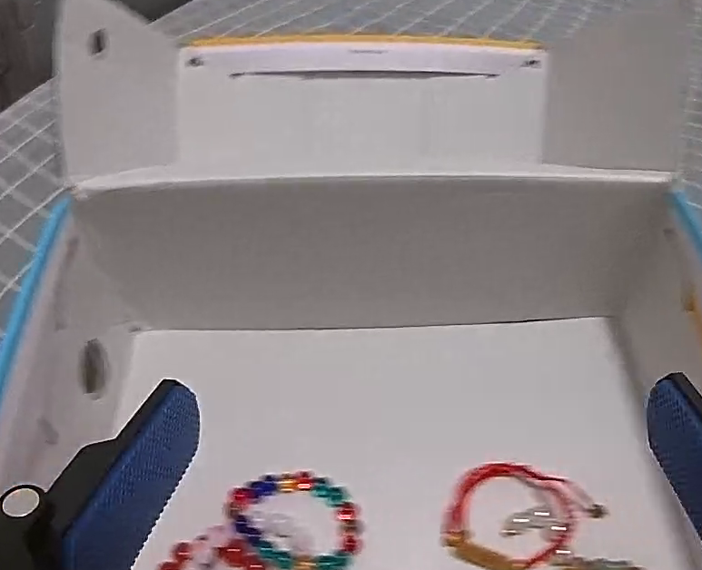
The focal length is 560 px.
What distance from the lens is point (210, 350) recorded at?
0.347m

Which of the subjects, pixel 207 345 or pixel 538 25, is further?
pixel 538 25

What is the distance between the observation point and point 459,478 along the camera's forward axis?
290 millimetres

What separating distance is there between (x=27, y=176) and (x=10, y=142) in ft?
0.250

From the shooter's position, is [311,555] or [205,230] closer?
[311,555]

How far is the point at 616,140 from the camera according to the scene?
0.344 metres

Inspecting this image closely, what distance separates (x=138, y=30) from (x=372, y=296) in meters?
0.260

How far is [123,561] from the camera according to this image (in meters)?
0.082

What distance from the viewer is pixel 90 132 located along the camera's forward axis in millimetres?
294

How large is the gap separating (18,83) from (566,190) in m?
0.790

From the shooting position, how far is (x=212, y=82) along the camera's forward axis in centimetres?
47.1

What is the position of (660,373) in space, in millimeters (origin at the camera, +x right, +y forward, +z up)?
(179, 289, -56)

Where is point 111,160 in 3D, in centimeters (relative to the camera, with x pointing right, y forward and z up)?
(-15.2, 32.1, 7.4)

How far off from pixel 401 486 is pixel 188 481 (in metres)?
0.118

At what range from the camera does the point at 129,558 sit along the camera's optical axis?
3.29 inches

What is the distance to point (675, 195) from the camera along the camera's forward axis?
0.874 feet

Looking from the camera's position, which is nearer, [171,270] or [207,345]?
[171,270]

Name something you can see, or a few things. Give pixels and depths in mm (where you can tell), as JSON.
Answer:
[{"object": "white box", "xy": [371, 226], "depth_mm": 292}, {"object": "red cord bracelet", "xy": [518, 515]}]
